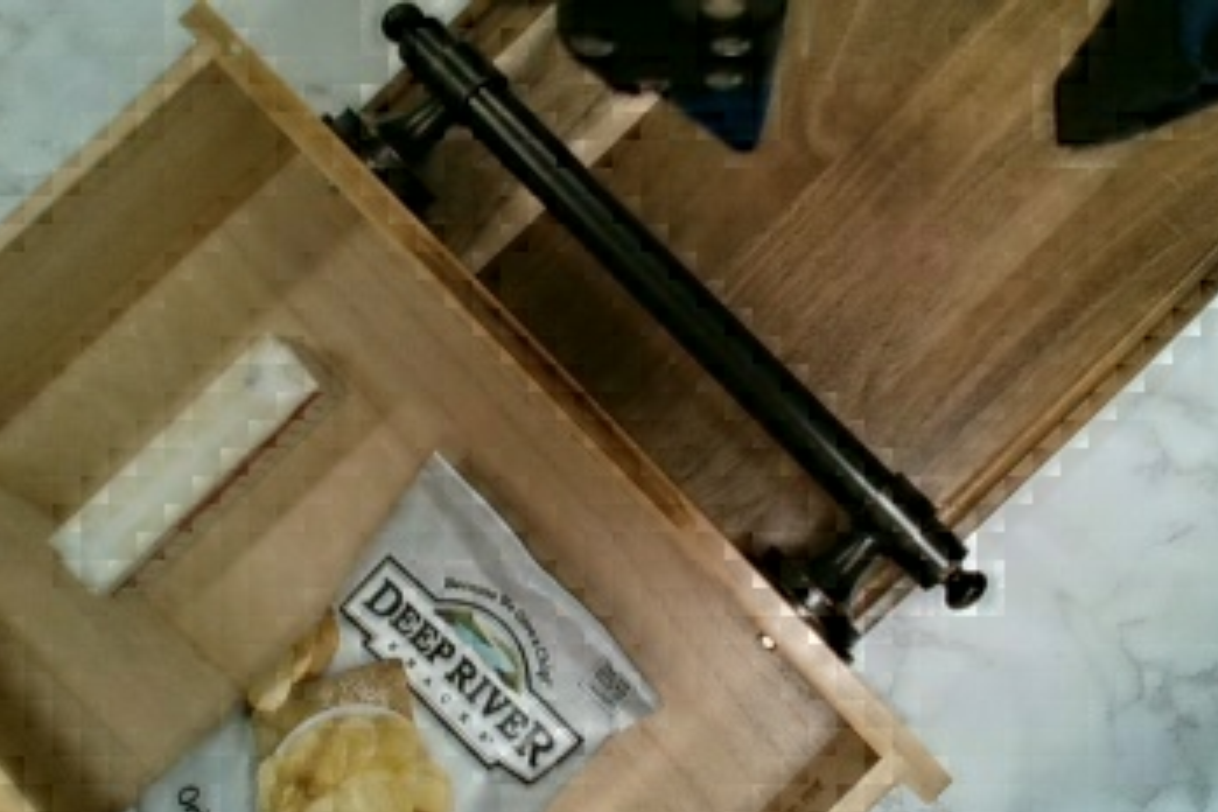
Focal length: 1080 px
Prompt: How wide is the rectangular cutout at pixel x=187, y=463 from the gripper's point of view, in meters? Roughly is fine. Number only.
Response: 0.03

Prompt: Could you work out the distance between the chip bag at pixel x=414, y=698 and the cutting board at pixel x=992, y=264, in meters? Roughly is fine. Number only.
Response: 0.29

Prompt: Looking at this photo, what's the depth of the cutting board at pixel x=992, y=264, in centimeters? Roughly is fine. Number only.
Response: 45

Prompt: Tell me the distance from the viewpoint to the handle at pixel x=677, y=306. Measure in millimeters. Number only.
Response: 385

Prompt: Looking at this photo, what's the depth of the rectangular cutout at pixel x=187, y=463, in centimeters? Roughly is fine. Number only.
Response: 41

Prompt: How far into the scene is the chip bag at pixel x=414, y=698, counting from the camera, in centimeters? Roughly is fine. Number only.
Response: 39

